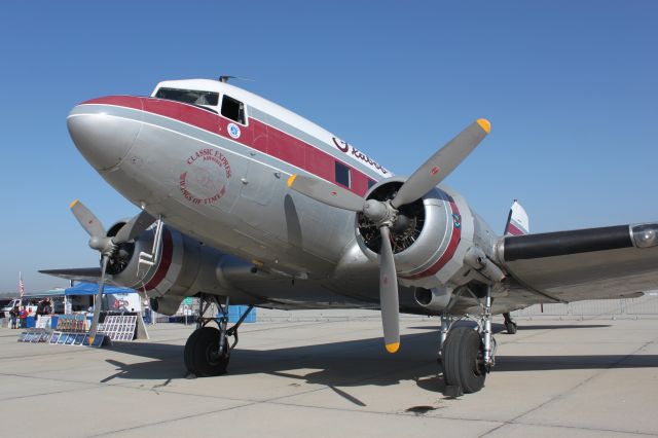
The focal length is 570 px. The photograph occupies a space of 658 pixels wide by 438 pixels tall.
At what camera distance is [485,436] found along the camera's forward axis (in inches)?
220

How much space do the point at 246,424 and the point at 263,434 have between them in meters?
0.59

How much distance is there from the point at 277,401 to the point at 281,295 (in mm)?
4088

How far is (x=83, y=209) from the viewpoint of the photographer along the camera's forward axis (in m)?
10.8

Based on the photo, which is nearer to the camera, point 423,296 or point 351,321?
point 423,296

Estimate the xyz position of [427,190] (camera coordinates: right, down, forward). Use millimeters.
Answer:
(1311, -378, 7559)

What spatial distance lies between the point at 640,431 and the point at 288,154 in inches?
219

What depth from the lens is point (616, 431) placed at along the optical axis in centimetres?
564

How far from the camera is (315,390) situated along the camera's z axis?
875 cm

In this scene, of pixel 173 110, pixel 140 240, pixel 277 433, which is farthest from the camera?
pixel 140 240

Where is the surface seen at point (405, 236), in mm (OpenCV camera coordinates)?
(1055, 248, 7801)

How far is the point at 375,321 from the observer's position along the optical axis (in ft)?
99.3

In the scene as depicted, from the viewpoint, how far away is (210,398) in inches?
326

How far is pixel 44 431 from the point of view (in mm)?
6430

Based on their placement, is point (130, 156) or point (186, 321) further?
point (186, 321)

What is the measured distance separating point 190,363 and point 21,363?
6289 mm

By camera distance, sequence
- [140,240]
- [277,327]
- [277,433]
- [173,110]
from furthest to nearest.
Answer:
[277,327] > [140,240] > [173,110] > [277,433]

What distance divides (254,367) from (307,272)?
3719 mm

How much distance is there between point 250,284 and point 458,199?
15.5 feet

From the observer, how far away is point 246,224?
8.05 m

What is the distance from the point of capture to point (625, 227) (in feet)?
25.4

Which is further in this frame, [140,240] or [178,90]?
[140,240]

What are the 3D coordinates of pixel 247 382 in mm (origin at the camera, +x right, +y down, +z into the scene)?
(-1409, 2827, 9758)
